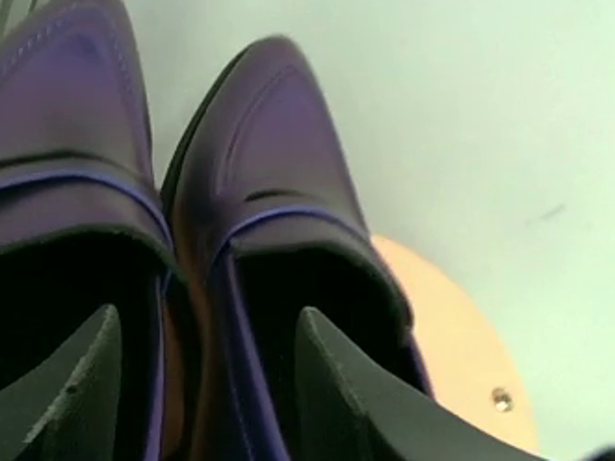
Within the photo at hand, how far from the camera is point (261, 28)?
479 millimetres

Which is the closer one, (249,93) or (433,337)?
(249,93)

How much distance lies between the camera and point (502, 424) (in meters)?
0.388

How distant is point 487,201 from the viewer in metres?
0.473

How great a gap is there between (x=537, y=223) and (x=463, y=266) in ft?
0.198

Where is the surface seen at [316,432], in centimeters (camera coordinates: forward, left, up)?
(12.8, -0.1, -3.5)

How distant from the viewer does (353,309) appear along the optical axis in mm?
264

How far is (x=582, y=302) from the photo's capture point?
1.575 ft

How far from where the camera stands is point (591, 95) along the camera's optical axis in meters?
0.416

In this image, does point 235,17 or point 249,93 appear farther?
point 235,17

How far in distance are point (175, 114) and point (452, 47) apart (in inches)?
8.41

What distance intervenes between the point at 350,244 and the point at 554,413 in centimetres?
33.6

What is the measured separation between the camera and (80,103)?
263mm

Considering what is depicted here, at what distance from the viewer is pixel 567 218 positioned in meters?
0.457

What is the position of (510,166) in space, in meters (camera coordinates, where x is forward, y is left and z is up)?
(0.455, -0.120, 0.038)

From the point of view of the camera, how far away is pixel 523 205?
1.526 feet

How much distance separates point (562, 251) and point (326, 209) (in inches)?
9.43

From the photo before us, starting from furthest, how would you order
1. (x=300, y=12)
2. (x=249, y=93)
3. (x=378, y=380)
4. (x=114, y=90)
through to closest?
(x=300, y=12) → (x=249, y=93) → (x=114, y=90) → (x=378, y=380)

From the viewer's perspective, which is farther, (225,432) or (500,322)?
(500,322)

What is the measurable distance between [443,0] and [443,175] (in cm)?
10.9

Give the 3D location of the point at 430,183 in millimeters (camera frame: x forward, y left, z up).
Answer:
(483, -78, 30)

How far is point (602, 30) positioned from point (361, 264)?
22.4 centimetres

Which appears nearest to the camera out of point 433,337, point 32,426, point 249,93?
point 32,426
